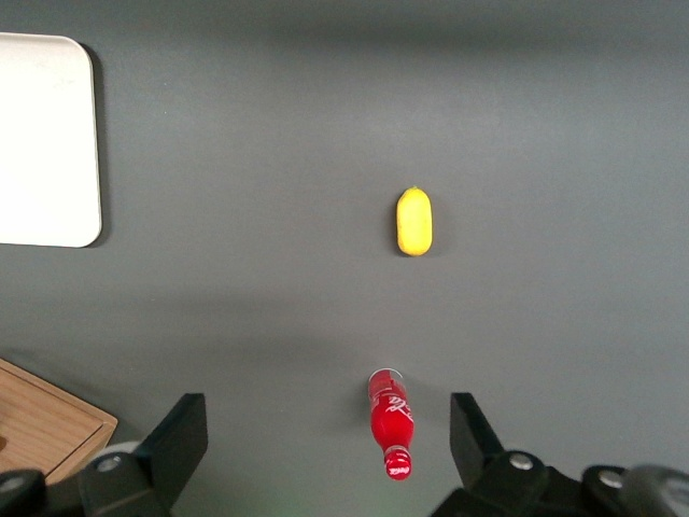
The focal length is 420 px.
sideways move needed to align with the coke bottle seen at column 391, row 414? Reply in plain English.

Roughly 58 mm to the right for the coke bottle seen at column 391, row 414.

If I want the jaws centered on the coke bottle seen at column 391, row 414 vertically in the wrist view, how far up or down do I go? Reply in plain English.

Target offset 174 mm down.

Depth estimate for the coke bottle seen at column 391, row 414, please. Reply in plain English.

493 mm, roughly.

